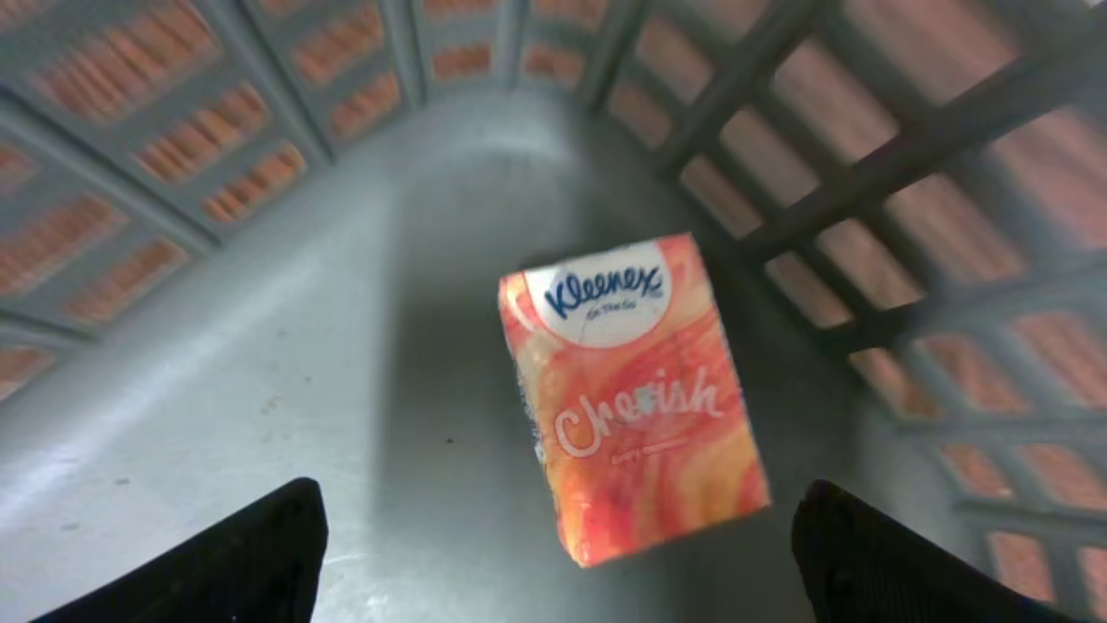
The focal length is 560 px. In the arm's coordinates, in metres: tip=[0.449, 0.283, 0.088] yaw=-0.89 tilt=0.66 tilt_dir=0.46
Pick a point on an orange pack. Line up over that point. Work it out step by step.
Orange pack: pixel (613, 327)
Going straight down, the gripper lands at: (516, 476)
Error right in the picture ≈ 0.020 m
Error up in the picture ≈ 0.038 m
Picture right, in the arm's axes = (cos(yaw), sin(yaw)) = (cos(-0.89), sin(-0.89)) = (0.629, -0.777)
Picture up, in the arm's axes = (-sin(yaw), cos(yaw)) = (0.777, 0.629)
Move = error right · picture right + error up · picture up = 0.020 · (0.629, -0.777) + 0.038 · (0.777, 0.629) = (0.042, 0.008) m
Target = tip + move = (0.449, 0.283) + (0.042, 0.008) = (0.491, 0.291) m
Length of the move = √(0.042² + 0.008²) = 0.043 m
Lined up to begin with (within 0.02 m)? 0.043 ≥ 0.02, so no
